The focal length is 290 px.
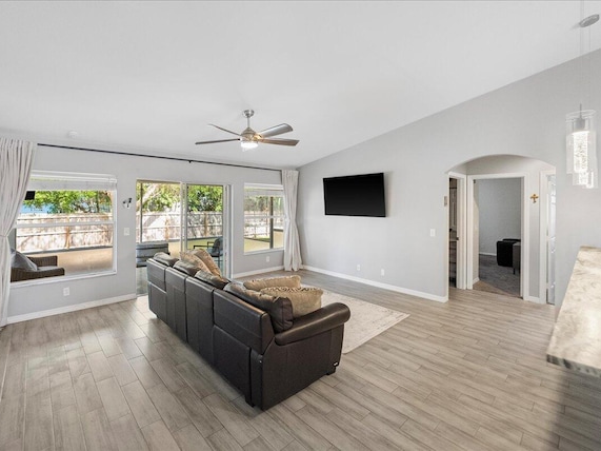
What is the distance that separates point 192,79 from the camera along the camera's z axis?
304cm

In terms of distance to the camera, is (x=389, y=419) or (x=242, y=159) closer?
(x=389, y=419)

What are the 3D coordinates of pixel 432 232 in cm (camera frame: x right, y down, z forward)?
(225, 12, 516)

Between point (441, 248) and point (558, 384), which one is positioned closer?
point (558, 384)

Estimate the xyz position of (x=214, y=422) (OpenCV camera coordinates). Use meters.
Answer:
(-0.66, 1.48, 2.18)

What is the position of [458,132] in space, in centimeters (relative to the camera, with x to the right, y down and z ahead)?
(249, -148, 477)

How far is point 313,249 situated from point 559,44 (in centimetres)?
539

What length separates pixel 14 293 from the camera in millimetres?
3876

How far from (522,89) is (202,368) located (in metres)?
5.36

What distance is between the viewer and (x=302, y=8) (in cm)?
233

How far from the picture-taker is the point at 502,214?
29.5ft

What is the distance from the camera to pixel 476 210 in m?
6.24

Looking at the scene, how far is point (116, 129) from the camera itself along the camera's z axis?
4071 mm

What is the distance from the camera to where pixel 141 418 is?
7.16ft

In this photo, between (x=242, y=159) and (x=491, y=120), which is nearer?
(x=491, y=120)

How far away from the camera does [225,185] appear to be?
250 inches

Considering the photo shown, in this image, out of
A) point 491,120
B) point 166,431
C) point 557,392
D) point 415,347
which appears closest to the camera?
point 166,431

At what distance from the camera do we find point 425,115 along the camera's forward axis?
5.05 m

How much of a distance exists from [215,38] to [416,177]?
4047 millimetres

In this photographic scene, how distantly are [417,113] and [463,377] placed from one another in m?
3.89

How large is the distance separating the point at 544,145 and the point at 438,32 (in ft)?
7.75

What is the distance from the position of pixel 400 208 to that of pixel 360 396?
377 cm

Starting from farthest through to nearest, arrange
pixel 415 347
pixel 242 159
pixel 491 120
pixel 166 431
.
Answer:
pixel 242 159, pixel 491 120, pixel 415 347, pixel 166 431
